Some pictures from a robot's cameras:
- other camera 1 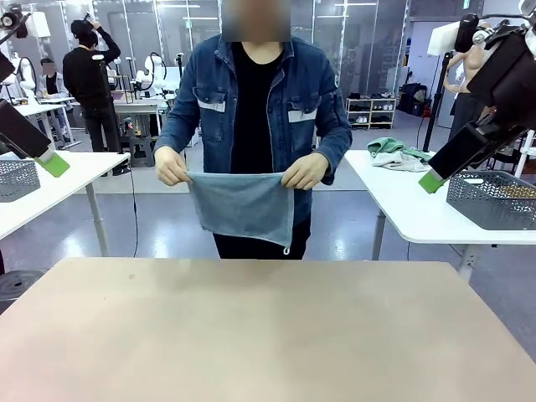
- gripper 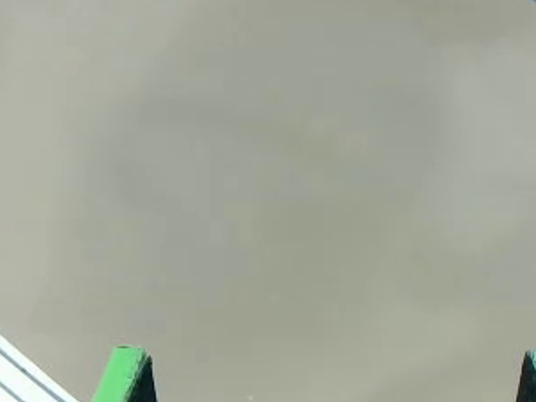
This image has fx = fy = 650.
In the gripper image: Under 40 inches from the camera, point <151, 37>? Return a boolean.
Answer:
true
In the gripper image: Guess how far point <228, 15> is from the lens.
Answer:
24.1 inches
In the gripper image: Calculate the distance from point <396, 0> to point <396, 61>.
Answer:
2.7 inches
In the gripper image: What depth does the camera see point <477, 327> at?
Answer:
22.8 inches
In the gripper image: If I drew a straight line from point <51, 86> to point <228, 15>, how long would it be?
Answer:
7.2 inches
